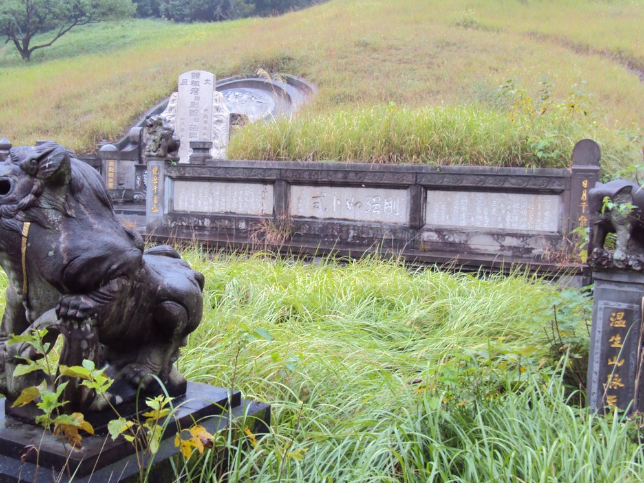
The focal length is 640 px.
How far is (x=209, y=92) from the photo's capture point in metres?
15.7

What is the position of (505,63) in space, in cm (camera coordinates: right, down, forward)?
(583, -566, 2066)

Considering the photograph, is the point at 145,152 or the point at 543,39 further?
the point at 543,39

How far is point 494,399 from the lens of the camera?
9.17 feet

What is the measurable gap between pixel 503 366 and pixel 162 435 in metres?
1.75

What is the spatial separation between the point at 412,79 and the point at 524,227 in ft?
44.1

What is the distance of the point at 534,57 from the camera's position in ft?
69.6

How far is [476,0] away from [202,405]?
3193cm

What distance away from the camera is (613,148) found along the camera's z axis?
836 centimetres

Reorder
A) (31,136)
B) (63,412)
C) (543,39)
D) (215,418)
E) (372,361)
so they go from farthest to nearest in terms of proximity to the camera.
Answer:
(543,39), (31,136), (372,361), (215,418), (63,412)

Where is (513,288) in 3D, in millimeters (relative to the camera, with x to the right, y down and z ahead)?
(1535, 379, 5247)

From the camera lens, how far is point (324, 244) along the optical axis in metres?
7.45

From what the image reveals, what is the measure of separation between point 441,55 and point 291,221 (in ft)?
52.7

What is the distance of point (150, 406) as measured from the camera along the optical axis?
2.07 m

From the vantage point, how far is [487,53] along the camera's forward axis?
21.7 metres

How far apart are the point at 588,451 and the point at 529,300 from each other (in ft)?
7.19

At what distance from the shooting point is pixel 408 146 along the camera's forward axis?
25.4ft

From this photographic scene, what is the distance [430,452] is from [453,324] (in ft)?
6.05

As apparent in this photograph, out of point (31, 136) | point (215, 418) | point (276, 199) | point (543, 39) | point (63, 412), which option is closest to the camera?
point (63, 412)

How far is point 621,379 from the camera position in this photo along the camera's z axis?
312 centimetres

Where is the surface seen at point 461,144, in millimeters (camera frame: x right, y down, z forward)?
(1634, -1139, 7614)

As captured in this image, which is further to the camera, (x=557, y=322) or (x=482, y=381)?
(x=557, y=322)

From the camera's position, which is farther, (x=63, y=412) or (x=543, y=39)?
(x=543, y=39)
